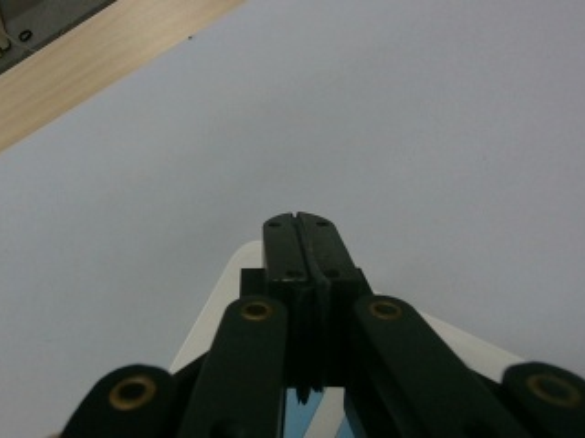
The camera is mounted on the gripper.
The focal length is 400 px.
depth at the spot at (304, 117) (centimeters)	19.4
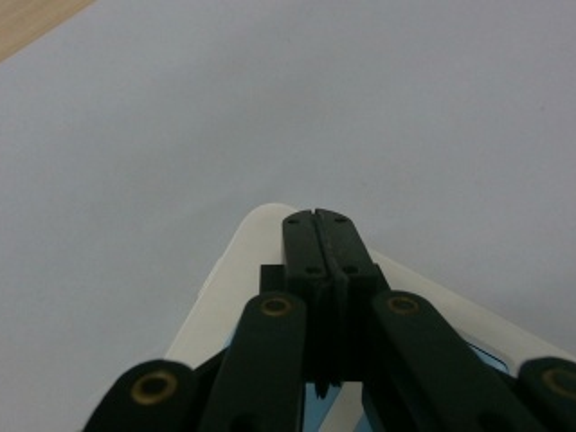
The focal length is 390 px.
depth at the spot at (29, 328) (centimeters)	16.2
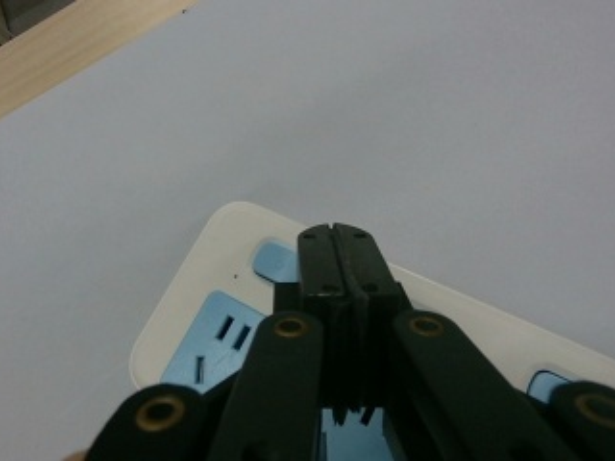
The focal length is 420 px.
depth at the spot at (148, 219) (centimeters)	18.5
